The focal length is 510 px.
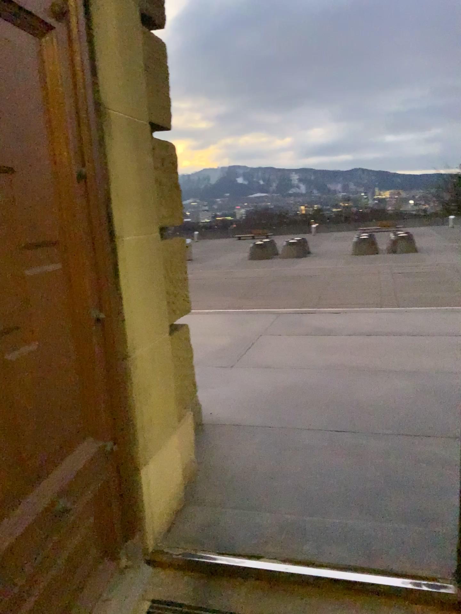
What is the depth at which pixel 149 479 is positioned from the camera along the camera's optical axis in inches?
91.7

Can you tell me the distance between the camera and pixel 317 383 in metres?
4.45

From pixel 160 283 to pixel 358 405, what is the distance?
2129 mm

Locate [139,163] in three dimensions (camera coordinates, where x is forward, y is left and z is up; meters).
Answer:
(2.28, 0.40, 0.61)

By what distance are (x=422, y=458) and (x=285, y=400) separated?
4.21 ft

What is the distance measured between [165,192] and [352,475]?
74.6 inches

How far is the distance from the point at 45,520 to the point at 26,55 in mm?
1362

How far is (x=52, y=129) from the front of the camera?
5.42 feet

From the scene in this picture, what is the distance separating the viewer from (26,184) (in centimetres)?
150

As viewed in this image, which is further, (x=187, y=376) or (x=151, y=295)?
(x=187, y=376)

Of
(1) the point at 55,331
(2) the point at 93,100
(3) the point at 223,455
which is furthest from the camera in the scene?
(3) the point at 223,455

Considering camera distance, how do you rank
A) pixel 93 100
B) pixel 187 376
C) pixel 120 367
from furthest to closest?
1. pixel 187 376
2. pixel 120 367
3. pixel 93 100

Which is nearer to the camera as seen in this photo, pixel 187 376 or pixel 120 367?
pixel 120 367

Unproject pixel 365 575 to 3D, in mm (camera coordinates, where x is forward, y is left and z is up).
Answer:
(2121, -564, -1148)

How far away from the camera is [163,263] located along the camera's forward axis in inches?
101

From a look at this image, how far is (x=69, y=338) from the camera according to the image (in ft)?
5.63

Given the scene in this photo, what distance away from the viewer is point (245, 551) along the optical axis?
230 centimetres

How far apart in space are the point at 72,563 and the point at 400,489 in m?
1.79

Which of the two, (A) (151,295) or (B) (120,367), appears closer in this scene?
(B) (120,367)

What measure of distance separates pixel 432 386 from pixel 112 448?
310 cm

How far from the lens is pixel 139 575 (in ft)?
6.97

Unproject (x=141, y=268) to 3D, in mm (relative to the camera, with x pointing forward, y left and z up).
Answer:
(2311, 398, 144)

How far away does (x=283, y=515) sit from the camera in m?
2.56
